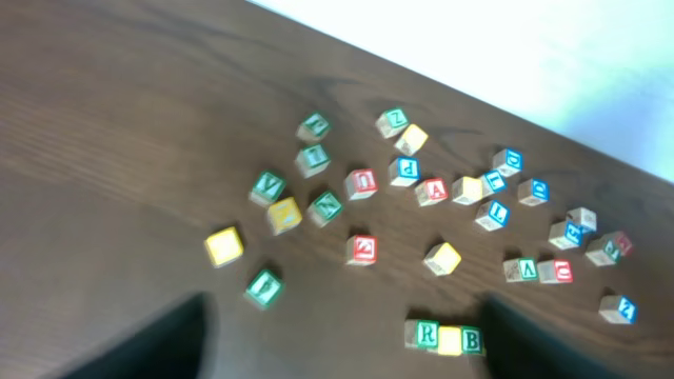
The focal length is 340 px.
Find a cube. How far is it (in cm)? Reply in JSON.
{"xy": [223, 243], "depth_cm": 36.8}
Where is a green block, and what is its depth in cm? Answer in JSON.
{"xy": [263, 291], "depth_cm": 36.5}
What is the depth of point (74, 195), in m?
0.37
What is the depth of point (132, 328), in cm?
34.5
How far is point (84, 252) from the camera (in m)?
0.35
